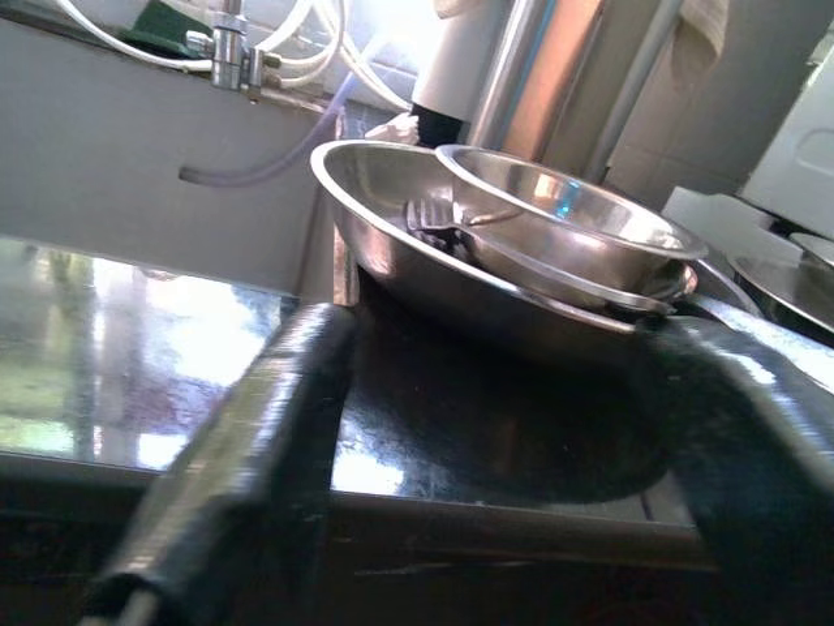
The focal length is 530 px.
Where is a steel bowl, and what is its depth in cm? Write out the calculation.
Position in the image: (615, 257)
Opposite edges: (453, 181), (669, 262)
Span in pixels = √((669 − 453)² + (262 − 181)²) = 231 px
True span ≈ 8.9 cm
Depth = focal length × true span / span in pixels = 530 × 8.9 / 231 = 20.4 cm
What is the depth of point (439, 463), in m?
0.132
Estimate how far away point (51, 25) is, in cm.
47.0
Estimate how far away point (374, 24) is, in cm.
54.1
